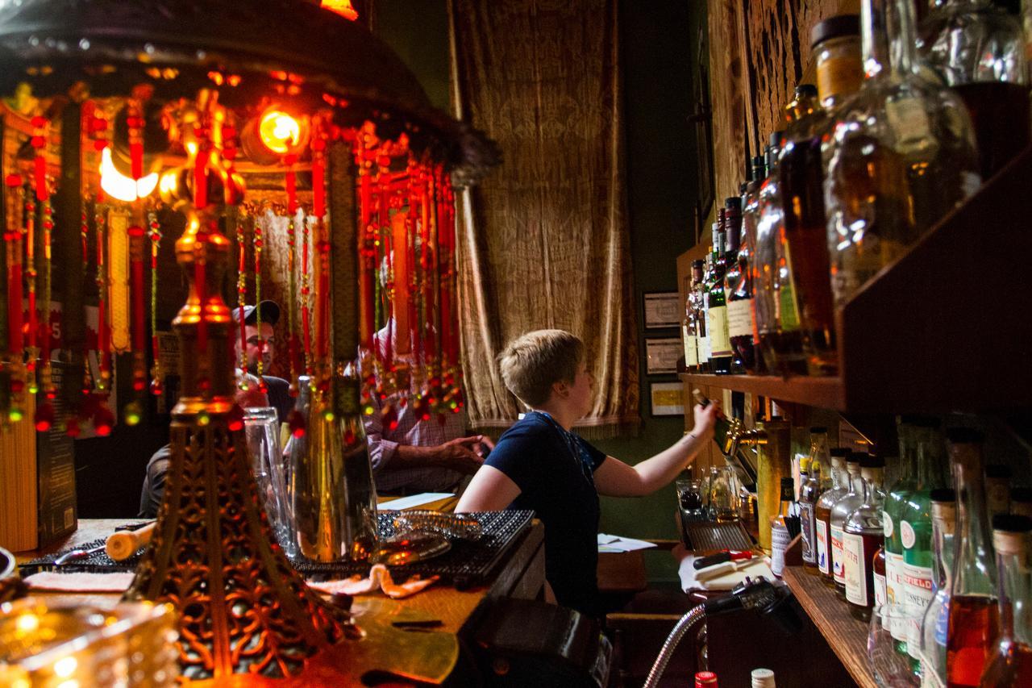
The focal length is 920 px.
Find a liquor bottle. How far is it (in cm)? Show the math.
Position in the image: (813, 191)
Edges: (809, 371), (831, 18)
Span in pixels = √((831 − 809)² + (371 − 18)²) = 354 px
True span ≈ 29.7 cm
Distance = focal length × true span ÷ span in pixels = 920 × 29.7 ÷ 354 = 77.2 cm
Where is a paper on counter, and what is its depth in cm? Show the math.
Position in the image: (414, 501)
Edges: (376, 507), (454, 493)
Span in pixels = √((454 − 376)² + (507 − 493)²) = 79 px
True span ≈ 18.7 cm
Distance = focal length × true span ÷ span in pixels = 920 × 18.7 ÷ 79 = 217.8 cm
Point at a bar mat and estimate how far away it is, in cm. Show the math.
Position in the image: (448, 564)
Edges: (22, 569), (514, 544)
Span in pixels = √((514 − 22)² + (569 − 544)²) = 493 px
True span ≈ 59.9 cm
Distance = focal length × true span ÷ span in pixels = 920 × 59.9 ÷ 493 = 111.8 cm
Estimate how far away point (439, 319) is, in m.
0.992
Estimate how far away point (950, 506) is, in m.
0.866
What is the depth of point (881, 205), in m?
0.720
